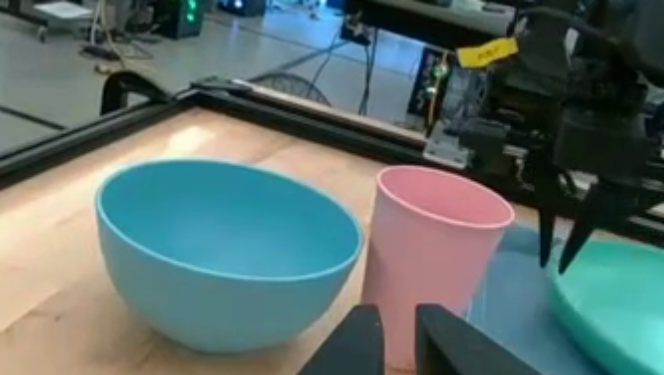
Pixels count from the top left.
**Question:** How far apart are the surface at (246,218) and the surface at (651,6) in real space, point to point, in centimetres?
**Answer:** 27.7cm.

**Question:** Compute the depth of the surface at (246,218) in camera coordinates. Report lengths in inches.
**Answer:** 17.3in.

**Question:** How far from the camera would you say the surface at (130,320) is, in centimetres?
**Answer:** 38.1cm.

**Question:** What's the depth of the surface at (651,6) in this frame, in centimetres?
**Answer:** 36.3cm.

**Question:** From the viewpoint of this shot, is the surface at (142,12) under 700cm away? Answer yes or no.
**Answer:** Yes.

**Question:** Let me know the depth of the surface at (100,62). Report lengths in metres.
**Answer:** 4.156m.

